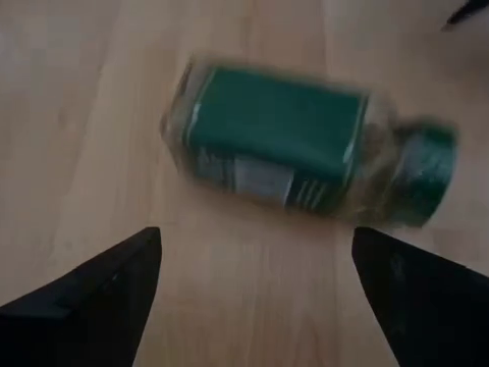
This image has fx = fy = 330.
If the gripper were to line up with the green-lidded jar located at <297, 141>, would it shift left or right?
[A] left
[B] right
B
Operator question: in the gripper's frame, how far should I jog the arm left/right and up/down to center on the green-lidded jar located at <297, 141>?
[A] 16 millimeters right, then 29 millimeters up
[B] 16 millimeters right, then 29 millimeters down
A
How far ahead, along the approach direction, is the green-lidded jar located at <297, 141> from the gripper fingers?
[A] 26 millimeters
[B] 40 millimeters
A
